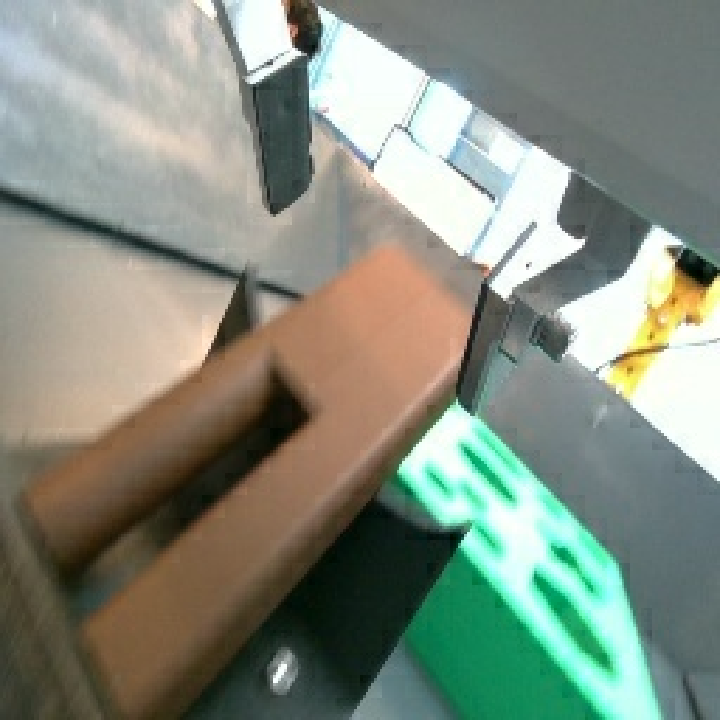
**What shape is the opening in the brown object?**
A long, narrow slot

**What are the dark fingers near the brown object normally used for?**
They are used to grip and hold objects so they can be picked up and moved.

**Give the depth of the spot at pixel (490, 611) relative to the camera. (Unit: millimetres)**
195 millimeters.

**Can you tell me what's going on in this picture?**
A tilted, slightly blurry close-up shows a brown slotted object near dark gripper fingers, with a bright green item with cutouts below it and a grey metallic surface behind.

